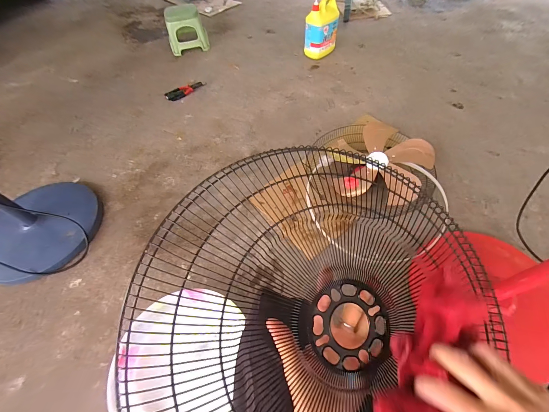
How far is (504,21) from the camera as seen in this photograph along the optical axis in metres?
1.672

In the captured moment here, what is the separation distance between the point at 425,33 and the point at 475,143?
1.171 m

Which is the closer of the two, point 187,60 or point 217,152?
point 217,152

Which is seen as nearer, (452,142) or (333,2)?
(452,142)

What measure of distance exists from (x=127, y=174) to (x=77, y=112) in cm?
63.0

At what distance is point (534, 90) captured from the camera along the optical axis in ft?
4.303

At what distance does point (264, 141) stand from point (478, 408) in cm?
111.1

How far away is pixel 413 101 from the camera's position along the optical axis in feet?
4.175

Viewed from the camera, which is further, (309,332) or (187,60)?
(187,60)

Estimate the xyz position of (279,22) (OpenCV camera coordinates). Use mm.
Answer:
(37, -1432, 1921)

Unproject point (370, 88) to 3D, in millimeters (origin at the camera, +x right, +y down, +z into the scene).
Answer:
(539, -657, 1375)

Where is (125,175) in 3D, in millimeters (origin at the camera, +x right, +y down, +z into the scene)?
(-656, -136, 1084)

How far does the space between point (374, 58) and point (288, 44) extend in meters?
0.606

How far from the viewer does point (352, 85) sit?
4.572 ft

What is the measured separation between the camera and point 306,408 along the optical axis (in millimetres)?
258

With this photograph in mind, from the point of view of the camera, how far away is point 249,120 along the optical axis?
1285 millimetres

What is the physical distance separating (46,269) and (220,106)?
3.443ft

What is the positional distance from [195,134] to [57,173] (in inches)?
25.37

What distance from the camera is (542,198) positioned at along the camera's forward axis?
924 mm

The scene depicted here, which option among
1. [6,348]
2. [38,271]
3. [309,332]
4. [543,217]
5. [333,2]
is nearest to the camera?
[309,332]

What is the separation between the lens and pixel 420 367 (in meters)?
0.246

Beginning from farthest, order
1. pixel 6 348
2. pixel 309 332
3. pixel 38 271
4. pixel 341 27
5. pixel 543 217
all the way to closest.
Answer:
pixel 341 27
pixel 543 217
pixel 38 271
pixel 6 348
pixel 309 332

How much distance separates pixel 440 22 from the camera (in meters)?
1.800
